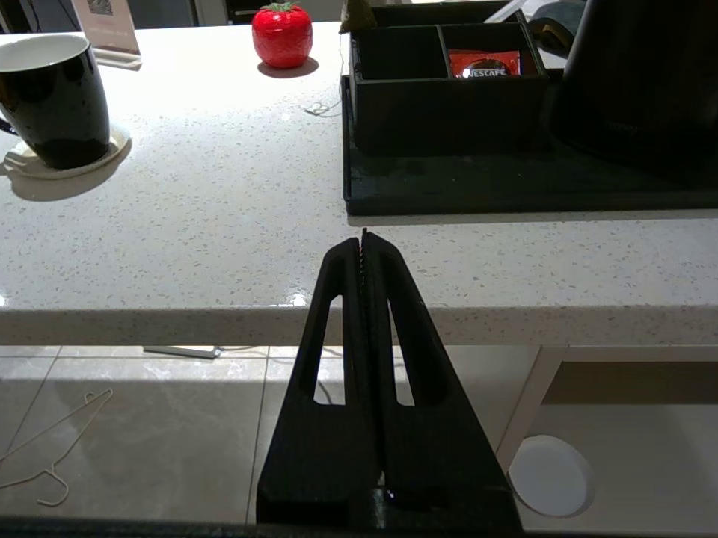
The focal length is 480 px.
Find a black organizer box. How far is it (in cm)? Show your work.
Position in the image: (428, 113)
Endpoints: (350, 82), (546, 76)
Size in pixels = √((546 − 350)² + (82 − 76)²) = 196 px
Physical size ≈ 15.6 cm
Depth = focal length × physical size ÷ size in pixels = 480 × 15.6 ÷ 196 = 38.2 cm
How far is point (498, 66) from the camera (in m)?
0.405
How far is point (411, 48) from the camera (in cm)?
43.6
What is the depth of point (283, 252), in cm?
32.9
